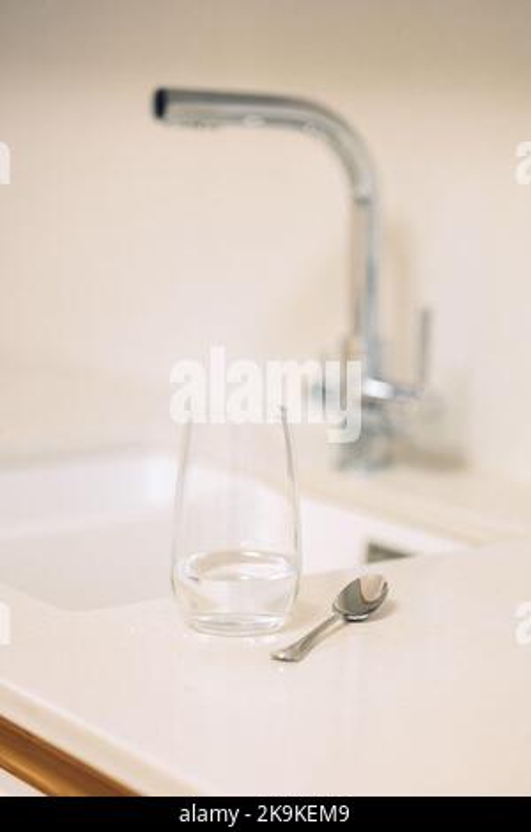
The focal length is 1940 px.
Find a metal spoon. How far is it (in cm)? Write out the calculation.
Location: (342, 611)
Edges: (278, 661), (384, 579)
Apparent span = √((384 - 278)² + (661 - 579)²) = 134 px
Real span ≈ 7.9 cm
Distance = focal length × real span / apparent span = 1940 × 7.9 / 134 = 114.4 cm
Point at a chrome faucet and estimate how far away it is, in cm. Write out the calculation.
Location: (360, 284)
Edges: (257, 96), (388, 461)
Apparent span = √((388 - 257)² + (461 - 96)²) = 388 px
Real span ≈ 33.6 cm
Distance = focal length × real span / apparent span = 1940 × 33.6 / 388 = 168.0 cm
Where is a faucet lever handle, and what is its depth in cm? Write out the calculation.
Location: (425, 346)
Edges: (422, 388), (427, 307)
Apparent span = √((427 - 422)² + (388 - 307)²) = 81 px
Real span ≈ 7.1 cm
Distance = focal length × real span / apparent span = 1940 × 7.1 / 81 = 170.0 cm
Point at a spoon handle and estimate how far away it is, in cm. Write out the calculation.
Location: (305, 641)
Edges: (278, 661), (340, 616)
Apparent span = √((340 - 278)² + (661 - 616)²) = 77 px
Real span ≈ 4.2 cm
Distance = focal length × real span / apparent span = 1940 × 4.2 / 77 = 105.8 cm
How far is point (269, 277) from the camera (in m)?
2.011
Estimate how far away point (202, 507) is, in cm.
113.1
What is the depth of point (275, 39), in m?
1.962
